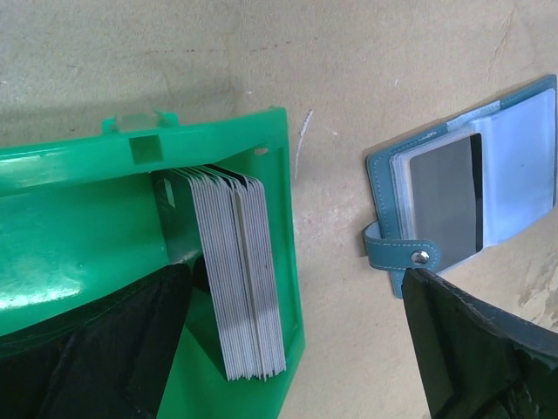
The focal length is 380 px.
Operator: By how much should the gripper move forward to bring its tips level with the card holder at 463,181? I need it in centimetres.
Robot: Roughly 8.8 centimetres
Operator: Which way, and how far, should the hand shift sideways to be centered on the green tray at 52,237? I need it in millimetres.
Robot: Left by 103 millimetres
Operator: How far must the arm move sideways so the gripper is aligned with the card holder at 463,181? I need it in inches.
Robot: Right by 3.9 inches
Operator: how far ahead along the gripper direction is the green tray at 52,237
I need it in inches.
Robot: Roughly 0.6 inches
